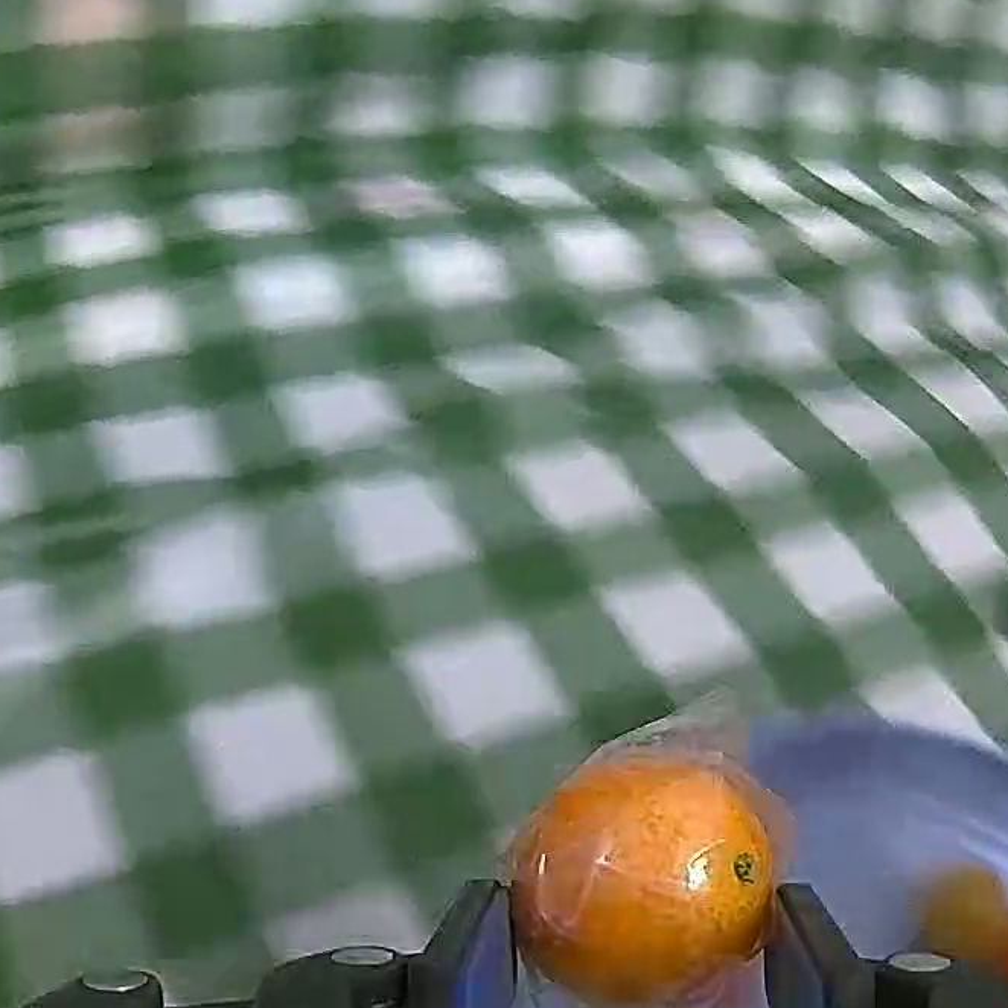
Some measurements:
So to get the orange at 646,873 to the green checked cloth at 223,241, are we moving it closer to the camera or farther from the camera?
Farther
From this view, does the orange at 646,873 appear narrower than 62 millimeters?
Yes
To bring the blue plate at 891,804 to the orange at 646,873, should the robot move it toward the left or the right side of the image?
Left
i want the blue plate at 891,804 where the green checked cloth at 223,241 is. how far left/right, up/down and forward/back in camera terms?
Left 221 millimeters, then up 190 millimeters, then forward 82 millimeters
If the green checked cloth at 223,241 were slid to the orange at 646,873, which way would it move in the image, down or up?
Down
